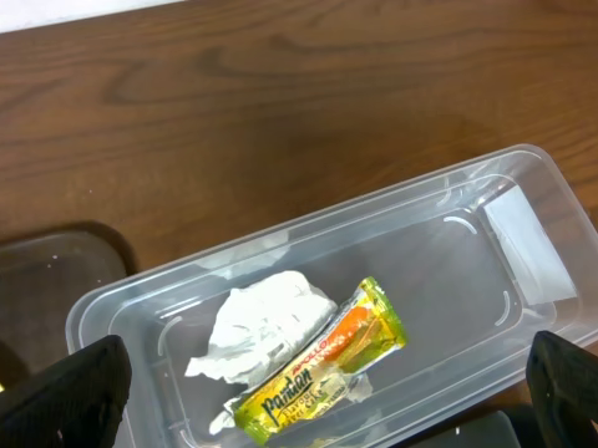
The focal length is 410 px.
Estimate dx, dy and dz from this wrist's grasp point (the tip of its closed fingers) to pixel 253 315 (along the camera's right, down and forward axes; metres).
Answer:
(-0.037, 0.032, 0.202)

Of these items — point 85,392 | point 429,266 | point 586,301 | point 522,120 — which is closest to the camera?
point 85,392

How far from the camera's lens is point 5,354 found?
12.05 inches

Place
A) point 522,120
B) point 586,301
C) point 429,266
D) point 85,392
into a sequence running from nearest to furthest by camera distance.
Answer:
point 85,392 < point 586,301 < point 429,266 < point 522,120

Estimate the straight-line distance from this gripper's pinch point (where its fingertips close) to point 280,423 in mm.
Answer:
208

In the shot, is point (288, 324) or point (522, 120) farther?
point (522, 120)

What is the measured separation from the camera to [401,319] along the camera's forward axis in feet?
1.071

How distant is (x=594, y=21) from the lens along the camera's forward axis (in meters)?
0.432

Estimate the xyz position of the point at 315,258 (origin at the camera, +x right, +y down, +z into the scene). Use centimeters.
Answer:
(1.5, 2.8, 33.4)

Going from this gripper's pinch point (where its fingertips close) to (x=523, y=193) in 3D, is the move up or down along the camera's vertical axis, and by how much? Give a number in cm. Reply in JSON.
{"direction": "up", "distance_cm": 5.7}

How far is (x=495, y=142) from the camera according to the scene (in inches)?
14.99

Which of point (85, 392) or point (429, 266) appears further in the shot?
point (429, 266)

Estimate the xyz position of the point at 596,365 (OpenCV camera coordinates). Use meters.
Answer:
(0.053, 0.025, 0.069)

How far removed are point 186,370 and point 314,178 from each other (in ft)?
0.613

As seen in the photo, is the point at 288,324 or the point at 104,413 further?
the point at 288,324

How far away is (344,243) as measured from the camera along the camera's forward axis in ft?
1.092

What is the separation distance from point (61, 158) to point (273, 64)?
0.208 metres

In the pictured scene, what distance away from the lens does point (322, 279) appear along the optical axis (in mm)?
333

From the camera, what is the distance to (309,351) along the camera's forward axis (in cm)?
28.0

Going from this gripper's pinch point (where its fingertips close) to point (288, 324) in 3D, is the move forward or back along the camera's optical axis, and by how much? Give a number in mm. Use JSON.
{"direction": "forward", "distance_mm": 196}

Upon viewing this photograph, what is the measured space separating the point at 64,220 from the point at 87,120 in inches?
3.71

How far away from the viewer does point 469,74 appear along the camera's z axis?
0.403 metres

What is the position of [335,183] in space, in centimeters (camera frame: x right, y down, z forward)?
(3.3, -3.6, 36.0)

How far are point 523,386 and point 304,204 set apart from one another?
233 mm

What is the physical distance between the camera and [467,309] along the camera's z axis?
0.331m

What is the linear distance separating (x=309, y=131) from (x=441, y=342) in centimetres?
21.7

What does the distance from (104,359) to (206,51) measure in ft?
1.196
